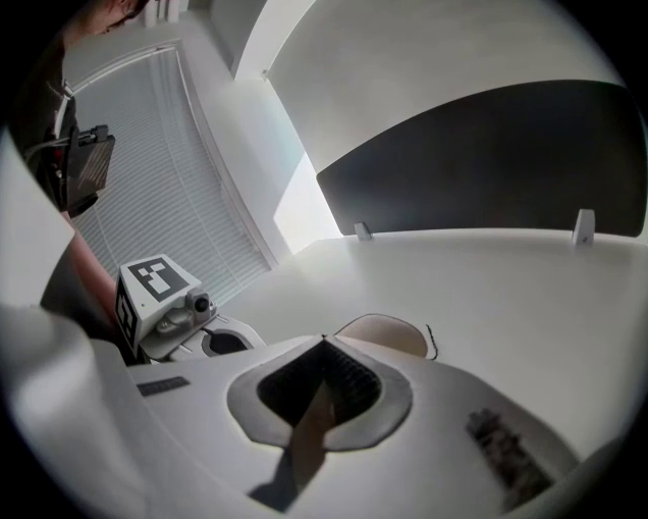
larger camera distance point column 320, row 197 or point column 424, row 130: point column 320, row 197
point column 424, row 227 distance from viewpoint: 0.31 meters
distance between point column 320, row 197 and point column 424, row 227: 0.58 meters
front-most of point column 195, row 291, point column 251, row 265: point column 195, row 291
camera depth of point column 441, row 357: 0.12 meters
